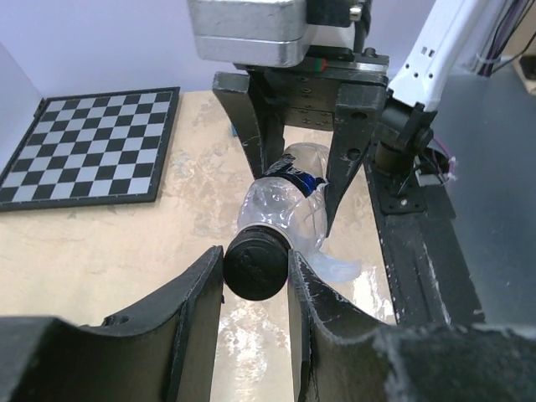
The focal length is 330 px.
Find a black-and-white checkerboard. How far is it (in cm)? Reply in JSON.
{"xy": [92, 150], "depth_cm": 63.6}
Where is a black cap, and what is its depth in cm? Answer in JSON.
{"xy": [255, 261], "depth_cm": 14.1}
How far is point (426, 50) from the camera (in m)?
0.41
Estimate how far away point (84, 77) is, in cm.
75.1
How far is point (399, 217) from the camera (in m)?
0.52
